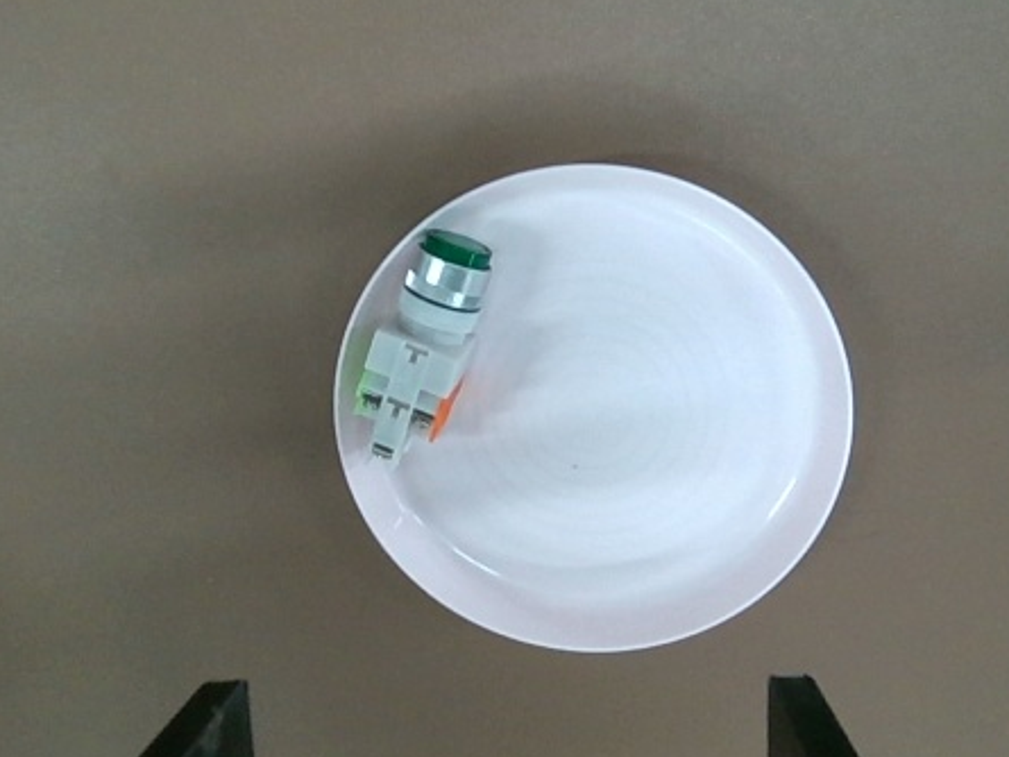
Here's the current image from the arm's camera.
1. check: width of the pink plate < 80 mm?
no
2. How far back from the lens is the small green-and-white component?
Around 292 mm.
